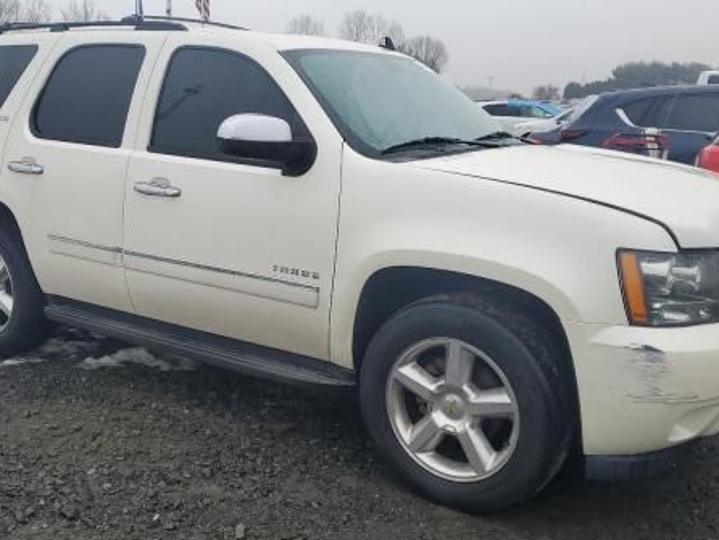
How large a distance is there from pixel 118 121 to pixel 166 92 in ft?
1.04

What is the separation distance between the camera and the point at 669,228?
2.82 m

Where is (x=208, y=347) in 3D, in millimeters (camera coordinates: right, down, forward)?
(-702, 360, 3843)

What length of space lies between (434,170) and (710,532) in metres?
1.73

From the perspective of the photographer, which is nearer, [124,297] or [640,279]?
[640,279]

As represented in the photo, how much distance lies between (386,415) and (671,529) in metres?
1.16

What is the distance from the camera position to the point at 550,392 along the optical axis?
290 cm

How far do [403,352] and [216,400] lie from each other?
4.63 ft

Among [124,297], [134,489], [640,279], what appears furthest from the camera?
[124,297]

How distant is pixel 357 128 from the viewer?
3500mm

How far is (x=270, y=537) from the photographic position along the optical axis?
2.98m

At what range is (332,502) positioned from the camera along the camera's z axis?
3254 mm

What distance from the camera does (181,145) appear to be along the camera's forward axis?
12.6 ft

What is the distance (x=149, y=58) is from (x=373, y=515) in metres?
2.43

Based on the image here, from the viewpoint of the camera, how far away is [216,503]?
3.20 metres

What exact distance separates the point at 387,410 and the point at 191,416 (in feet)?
3.92

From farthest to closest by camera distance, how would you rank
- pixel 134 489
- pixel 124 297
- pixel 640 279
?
pixel 124 297, pixel 134 489, pixel 640 279

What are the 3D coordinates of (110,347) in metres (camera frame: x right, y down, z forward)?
(-1.51, 0.47, 5.01)

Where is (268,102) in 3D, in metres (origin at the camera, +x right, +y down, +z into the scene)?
(-0.40, -0.74, 3.65)

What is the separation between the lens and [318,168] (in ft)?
11.1

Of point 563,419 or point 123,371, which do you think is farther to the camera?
point 123,371

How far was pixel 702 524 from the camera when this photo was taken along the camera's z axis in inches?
126

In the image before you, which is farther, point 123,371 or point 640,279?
point 123,371
